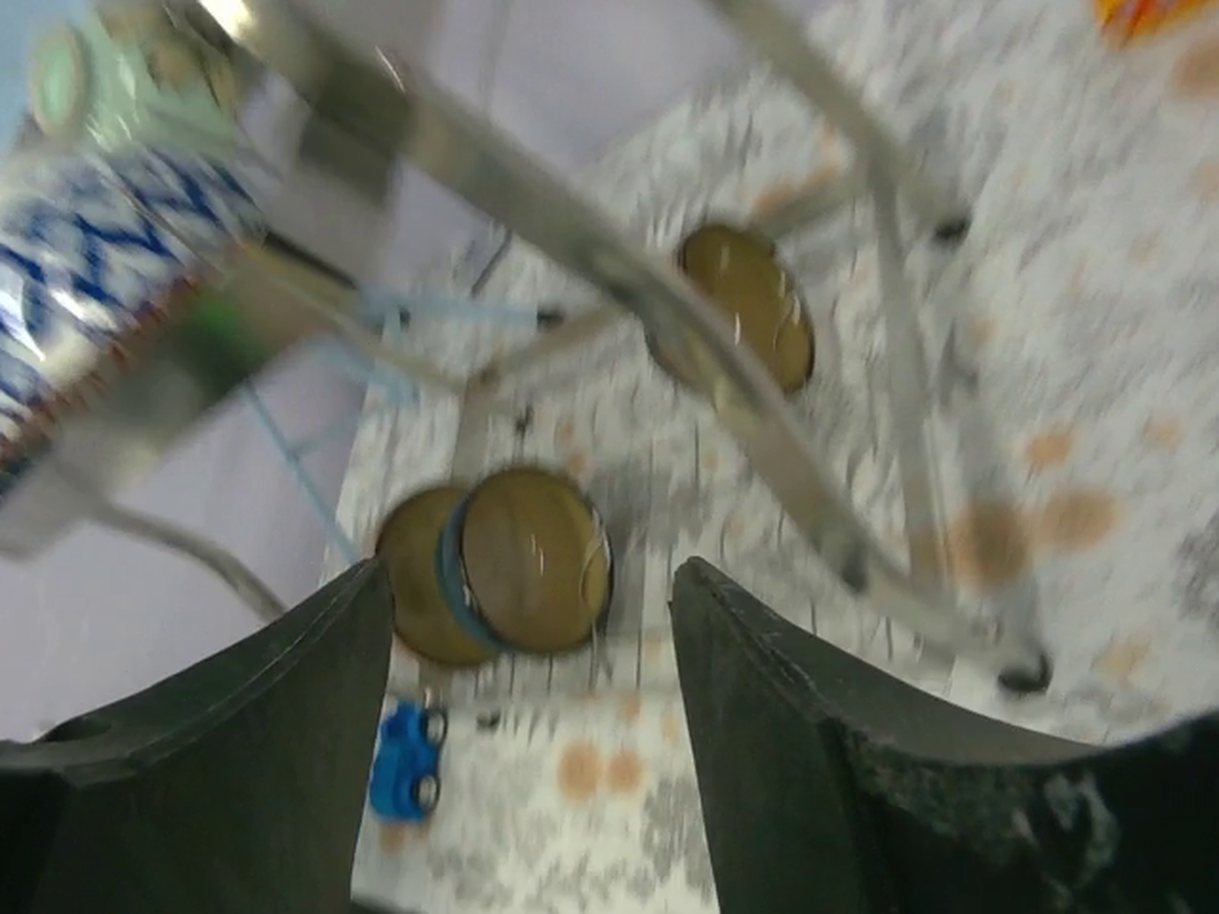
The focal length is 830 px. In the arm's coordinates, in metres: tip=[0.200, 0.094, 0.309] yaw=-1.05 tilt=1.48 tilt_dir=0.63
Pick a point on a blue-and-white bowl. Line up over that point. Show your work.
Blue-and-white bowl: pixel (46, 324)
Spot straight below the gripper: (1132, 782)
Gap right in the picture ≈ -0.085 m
Gap up in the picture ≈ 0.069 m
Picture right, in the arm's axes = (cos(yaw), sin(yaw)) = (cos(-1.05), sin(-1.05)) = (0.498, -0.867)
Picture up, in the arm's axes = (-sin(yaw), cos(yaw)) = (0.867, 0.498)
Move = gap right * picture right + gap up * picture up = -0.085 * (0.498, -0.867) + 0.069 * (0.867, 0.498) = (0.017, 0.108) m
Target = tip + move = (0.200, 0.094) + (0.017, 0.108) = (0.217, 0.202) m
Length of the move = sqrt(0.017^2 + 0.108^2) = 0.109 m
Lined up to begin with (within 0.02 m)? 0.109 >= 0.02, so no
